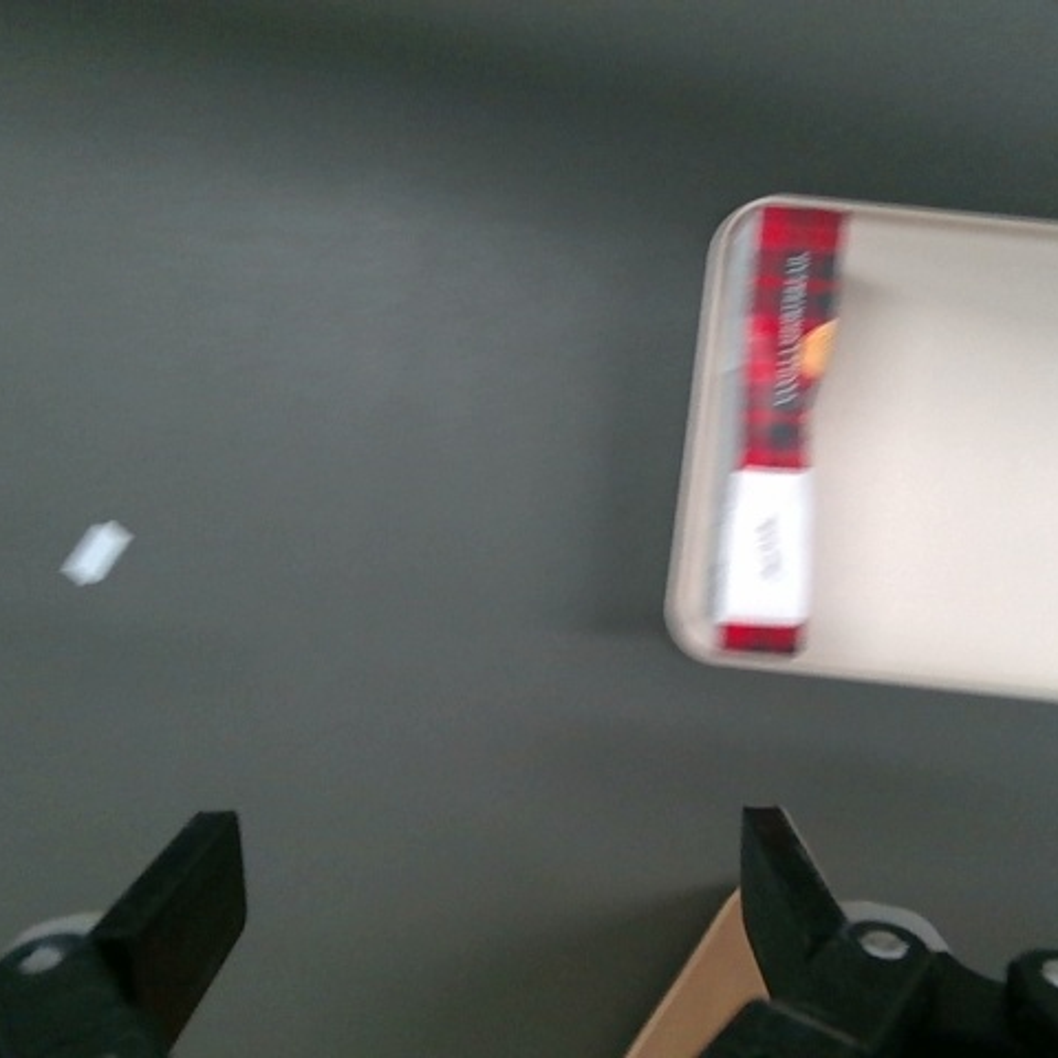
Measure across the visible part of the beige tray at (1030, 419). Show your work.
Actual span ~ 27.3 cm
Edges: (954, 687), (1000, 218)
Span in the image = sqrt((1000 - 954)**2 + (687 - 218)**2) = 471 px
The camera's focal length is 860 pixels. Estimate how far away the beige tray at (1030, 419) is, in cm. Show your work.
Depth = focal length * actual span / span in the image = 860 * 27.3 / 471 = 49.8 cm
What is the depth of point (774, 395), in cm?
39.9
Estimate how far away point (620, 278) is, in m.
0.495
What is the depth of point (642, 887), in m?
0.540
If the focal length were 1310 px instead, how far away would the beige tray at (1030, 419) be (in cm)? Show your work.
Depth = focal length * actual span / span in the image = 1310 * 27.3 / 471 = 75.9 cm
